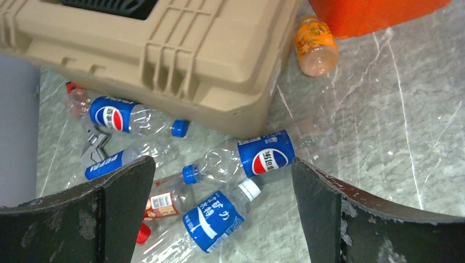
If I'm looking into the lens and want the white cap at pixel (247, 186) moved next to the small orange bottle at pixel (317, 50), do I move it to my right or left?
left
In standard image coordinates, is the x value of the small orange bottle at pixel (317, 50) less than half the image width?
no
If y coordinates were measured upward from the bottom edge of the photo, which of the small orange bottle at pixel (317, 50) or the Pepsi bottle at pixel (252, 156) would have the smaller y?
the Pepsi bottle
